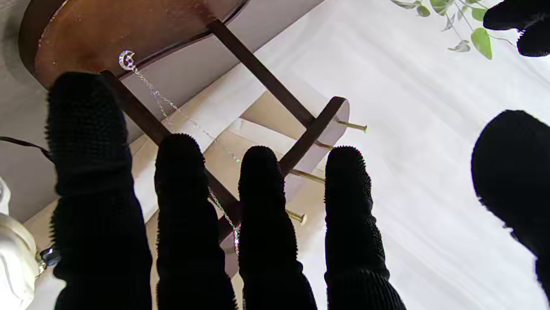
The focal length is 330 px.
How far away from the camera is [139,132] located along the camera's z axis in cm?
45.7

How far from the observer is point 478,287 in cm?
59.1

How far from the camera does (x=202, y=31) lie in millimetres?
338

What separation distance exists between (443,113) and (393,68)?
0.141 meters

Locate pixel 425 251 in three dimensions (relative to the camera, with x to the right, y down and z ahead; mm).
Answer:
(254, 164, 588)

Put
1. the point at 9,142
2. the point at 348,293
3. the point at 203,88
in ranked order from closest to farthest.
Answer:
the point at 348,293
the point at 9,142
the point at 203,88

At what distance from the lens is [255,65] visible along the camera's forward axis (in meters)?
0.335

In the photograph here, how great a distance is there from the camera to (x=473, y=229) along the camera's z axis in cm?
63.2

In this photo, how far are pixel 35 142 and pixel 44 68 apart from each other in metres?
0.107

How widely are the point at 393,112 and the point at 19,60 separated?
0.631 metres

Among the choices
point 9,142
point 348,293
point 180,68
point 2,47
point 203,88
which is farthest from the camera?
point 203,88

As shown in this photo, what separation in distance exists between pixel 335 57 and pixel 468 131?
321 mm

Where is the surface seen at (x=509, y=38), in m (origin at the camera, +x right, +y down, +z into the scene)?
(0.607, -0.305, 0.881)

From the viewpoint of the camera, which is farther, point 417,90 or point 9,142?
point 417,90

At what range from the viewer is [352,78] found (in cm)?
68.0

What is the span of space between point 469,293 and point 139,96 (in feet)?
1.981

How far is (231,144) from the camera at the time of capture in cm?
52.5

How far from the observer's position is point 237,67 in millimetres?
582

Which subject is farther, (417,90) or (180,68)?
(417,90)

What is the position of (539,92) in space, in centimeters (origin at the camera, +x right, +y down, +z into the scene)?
(64.0, -15.3, 83.2)

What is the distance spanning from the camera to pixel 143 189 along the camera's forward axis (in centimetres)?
45.3

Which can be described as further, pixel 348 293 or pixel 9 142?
pixel 9 142

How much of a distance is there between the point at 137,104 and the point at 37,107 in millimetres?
73
